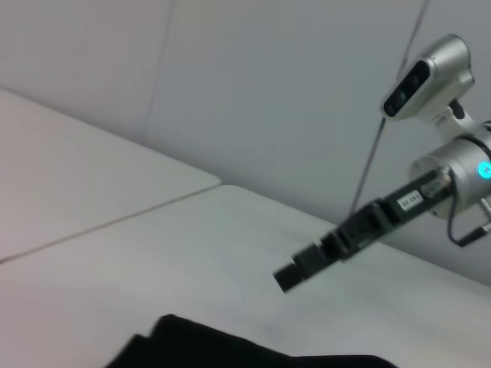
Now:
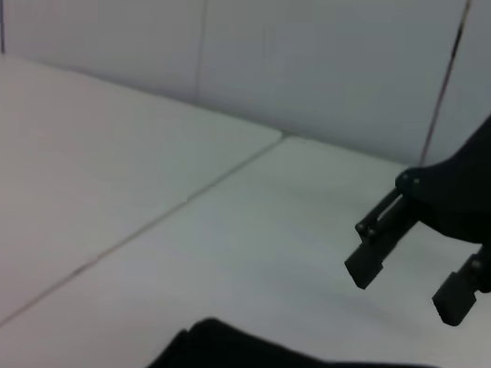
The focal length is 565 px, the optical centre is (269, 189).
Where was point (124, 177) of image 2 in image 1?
[57, 191]
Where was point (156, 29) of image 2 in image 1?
[114, 69]
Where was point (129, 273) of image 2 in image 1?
[46, 270]
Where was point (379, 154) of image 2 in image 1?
[309, 210]
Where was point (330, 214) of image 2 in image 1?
[253, 250]
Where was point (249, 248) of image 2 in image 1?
[169, 266]
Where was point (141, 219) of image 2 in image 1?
[68, 228]
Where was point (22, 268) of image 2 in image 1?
out of view
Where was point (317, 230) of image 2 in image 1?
[238, 261]
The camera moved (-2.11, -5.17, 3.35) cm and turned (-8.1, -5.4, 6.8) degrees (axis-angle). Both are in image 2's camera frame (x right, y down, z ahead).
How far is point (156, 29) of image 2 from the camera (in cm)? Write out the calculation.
Same point in image 1: (114, 69)
Lens distortion: small
Without the rotation = (114, 69) rotated by (8.1, 5.4, -6.8) degrees = (147, 3)
Disparity in y = 3 - 29 = -26 px
Pixels from centre = 3 - 189 = -186 px
Depth = (focal length · move down - pixels from centre · move ahead) / disparity = (565 · (-5.17) - (-186) · 3.35) / (-26) = (-2921.05 - (-623.1)) / (-26) = -2297.95 / (-26) = 88.4 cm
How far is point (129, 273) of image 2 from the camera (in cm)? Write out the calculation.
Same point in image 1: (46, 270)
Lens distortion: small
Without the rotation = (46, 270) rotated by (8.1, 5.4, -6.8) degrees = (114, 210)
Disparity in y = 210 - 273 = -63 px
Pixels from centre = 210 - 189 = 21 px
Depth = (focal length · move down - pixels from centre · move ahead) / disparity = (565 · (-5.17) - 21 · 3.35) / (-63) = (-2921.05 - 70.35) / (-63) = -2991.4 / (-63) = 47.5 cm
